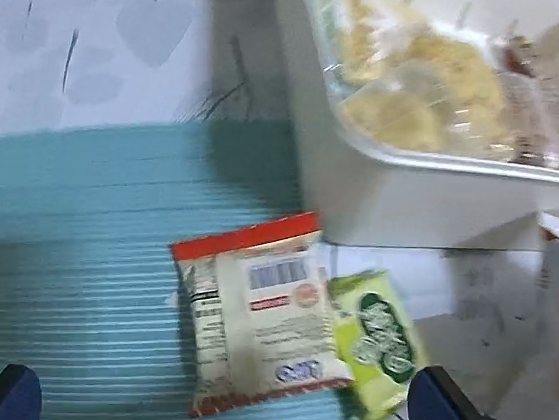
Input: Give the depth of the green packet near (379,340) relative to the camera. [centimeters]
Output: About 18.6 cm from the camera.
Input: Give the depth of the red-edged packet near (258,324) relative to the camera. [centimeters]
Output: About 18.4 cm from the camera.
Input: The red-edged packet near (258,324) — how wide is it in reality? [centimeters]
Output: Looks like 6.1 cm.
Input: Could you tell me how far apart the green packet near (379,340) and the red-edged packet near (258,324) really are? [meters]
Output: 0.057 m
